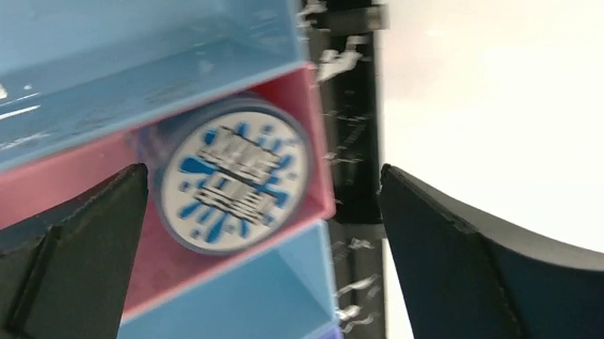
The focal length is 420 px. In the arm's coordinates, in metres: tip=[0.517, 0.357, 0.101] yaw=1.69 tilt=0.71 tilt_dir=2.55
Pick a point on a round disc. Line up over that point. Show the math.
Round disc: at (233, 175)
Spot straight below the gripper: (247, 161)
Error right in the picture ≈ -0.006 m
Error up in the picture ≈ -0.004 m
Picture right, in the arm's axes = (cos(yaw), sin(yaw)) = (cos(1.69), sin(1.69)) = (-0.119, 0.993)
Picture up, in the arm's axes = (-sin(yaw), cos(yaw)) = (-0.993, -0.119)
Move = error right × picture right + error up × picture up = -0.006 × (-0.119, 0.993) + (-0.004) × (-0.993, -0.119) = (0.005, -0.005) m
Target = tip + move = (0.517, 0.357) + (0.005, -0.005) = (0.522, 0.352) m
Distance to move = √(0.005² + (-0.005)²) = 0.007 m
Lined up already (within 0.02 m)? 0.007 < 0.02, so yes
